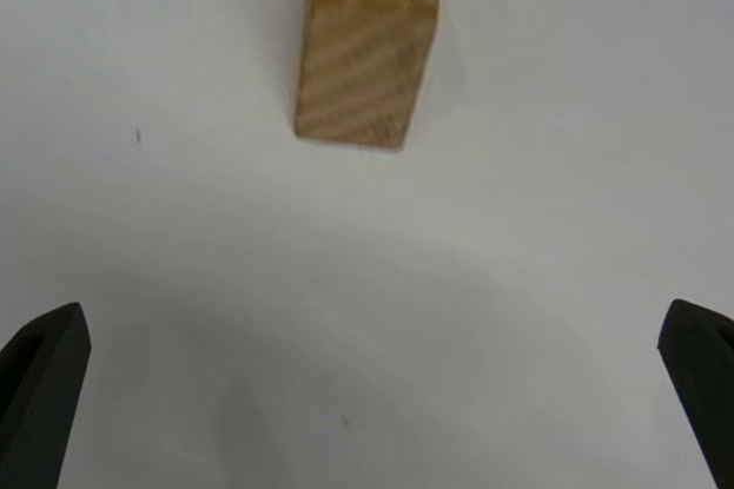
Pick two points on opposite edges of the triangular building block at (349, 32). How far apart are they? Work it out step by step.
Physical span ≈ 2.6 cm
Endpoints: (303, 28), (433, 40)
Span in pixels = √((433 - 303)² + (40 - 28)²) = 131 px
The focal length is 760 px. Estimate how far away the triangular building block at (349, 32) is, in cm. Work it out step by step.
Depth = focal length × physical span / span in pixels = 760 × 2.6 / 131 = 15.1 cm
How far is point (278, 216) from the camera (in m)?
0.173
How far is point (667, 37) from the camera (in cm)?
17.5
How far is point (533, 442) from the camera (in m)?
0.189
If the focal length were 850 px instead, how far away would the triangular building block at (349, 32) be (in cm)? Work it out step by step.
Depth = focal length × physical span / span in pixels = 850 × 2.6 / 131 = 16.9 cm
